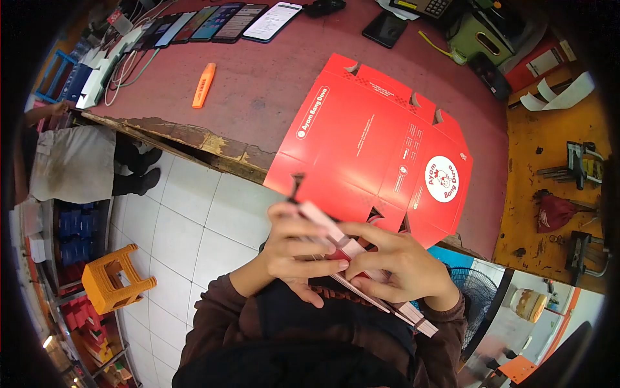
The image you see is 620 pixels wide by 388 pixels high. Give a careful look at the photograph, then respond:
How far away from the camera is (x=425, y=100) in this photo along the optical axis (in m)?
0.302

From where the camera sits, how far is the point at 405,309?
209mm

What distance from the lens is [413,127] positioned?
0.302 metres

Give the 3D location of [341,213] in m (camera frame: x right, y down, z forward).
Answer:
(0.041, 0.013, 0.295)

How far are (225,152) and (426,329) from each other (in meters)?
0.433

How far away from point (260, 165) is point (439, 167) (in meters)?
0.312

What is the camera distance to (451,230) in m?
0.302

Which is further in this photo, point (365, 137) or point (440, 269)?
point (365, 137)

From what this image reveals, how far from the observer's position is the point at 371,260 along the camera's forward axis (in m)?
0.182

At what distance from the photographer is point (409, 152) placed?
0.301m

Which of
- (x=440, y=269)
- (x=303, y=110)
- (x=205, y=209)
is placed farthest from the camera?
(x=205, y=209)

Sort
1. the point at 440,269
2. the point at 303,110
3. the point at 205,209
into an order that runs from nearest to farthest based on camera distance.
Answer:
1. the point at 440,269
2. the point at 303,110
3. the point at 205,209

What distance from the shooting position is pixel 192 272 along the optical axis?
103.6cm

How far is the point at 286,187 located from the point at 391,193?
165mm

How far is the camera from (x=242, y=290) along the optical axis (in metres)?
0.279

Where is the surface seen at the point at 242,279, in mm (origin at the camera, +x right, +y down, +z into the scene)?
(-115, 121, 289)

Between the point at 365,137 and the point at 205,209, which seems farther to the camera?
the point at 205,209

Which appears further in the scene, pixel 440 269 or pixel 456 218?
pixel 456 218

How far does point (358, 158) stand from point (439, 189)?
16.1 cm

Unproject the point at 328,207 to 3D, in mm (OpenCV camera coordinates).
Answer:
(22, 4, 295)

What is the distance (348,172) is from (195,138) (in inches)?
11.10

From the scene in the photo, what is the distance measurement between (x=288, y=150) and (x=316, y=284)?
7.93 inches

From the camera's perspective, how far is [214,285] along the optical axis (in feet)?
0.966
